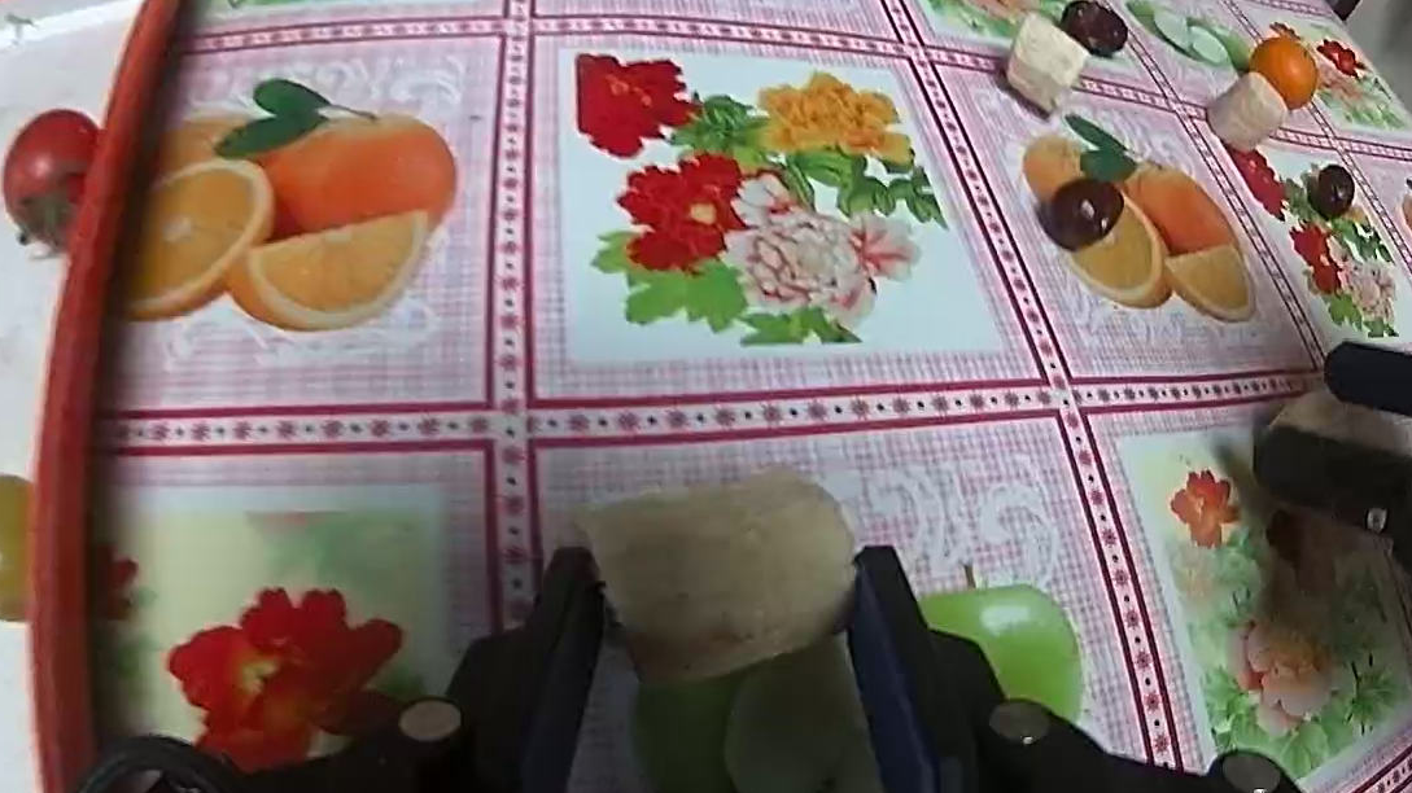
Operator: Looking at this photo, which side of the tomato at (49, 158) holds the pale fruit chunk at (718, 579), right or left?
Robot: Right.
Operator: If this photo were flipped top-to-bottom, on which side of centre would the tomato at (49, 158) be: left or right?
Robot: Left.
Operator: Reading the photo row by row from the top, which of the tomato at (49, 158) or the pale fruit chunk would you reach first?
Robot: The tomato.
